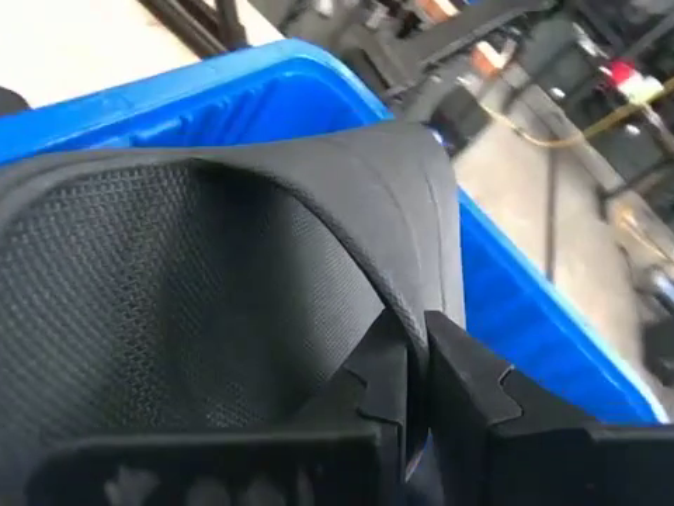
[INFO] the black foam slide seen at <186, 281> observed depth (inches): 4
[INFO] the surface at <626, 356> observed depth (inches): 114
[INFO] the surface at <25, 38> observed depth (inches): 18
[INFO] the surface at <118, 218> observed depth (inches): 4
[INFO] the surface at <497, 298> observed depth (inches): 15
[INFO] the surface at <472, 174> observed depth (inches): 115
